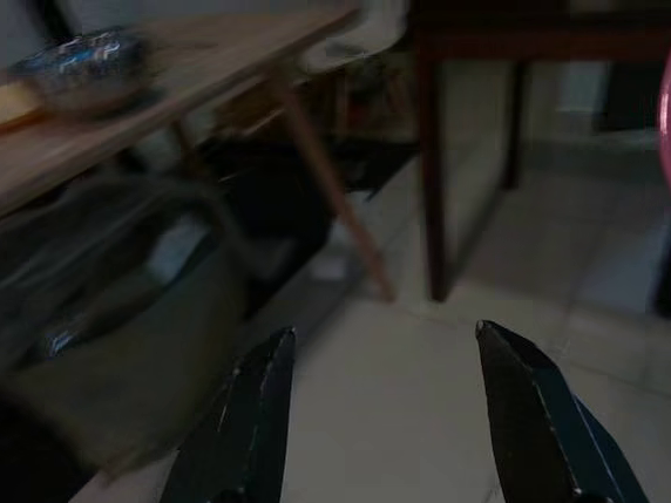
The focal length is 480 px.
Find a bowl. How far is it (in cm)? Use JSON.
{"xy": [93, 75], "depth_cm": 54.7}
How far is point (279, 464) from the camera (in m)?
0.088
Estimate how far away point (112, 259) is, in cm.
85.0
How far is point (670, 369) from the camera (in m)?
0.910
